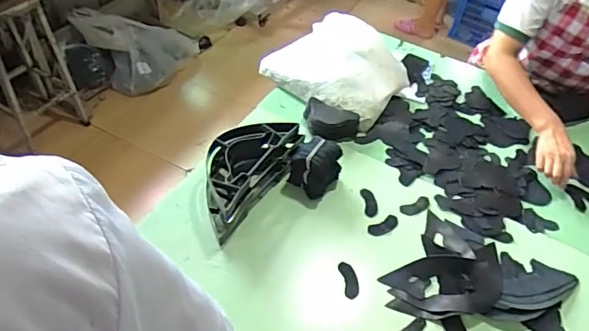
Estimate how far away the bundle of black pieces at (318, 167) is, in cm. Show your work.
Endpoints: (314, 136), (314, 199)
True span: about 13.2 cm
Apparent span = 199 - 136 = 63 px
Focal length: about 470 px
Distance from the camera = focal length * true span / apparent span = 470 * 13.2 / 63 = 98.5 cm
